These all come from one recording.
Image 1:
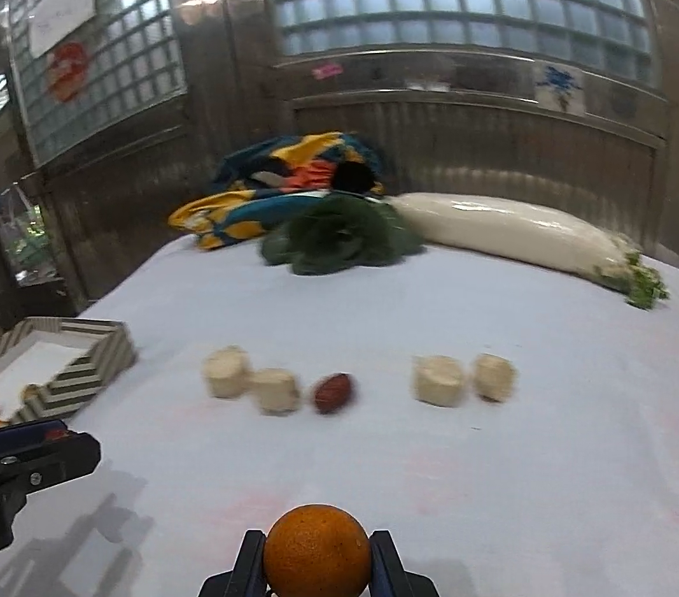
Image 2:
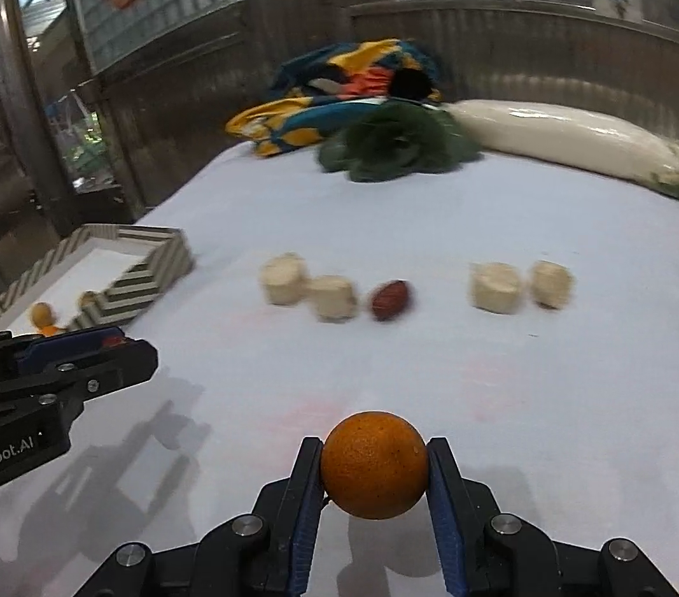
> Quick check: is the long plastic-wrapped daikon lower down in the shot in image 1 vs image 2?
yes
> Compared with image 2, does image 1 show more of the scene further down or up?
up
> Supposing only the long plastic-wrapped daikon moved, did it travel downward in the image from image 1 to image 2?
no
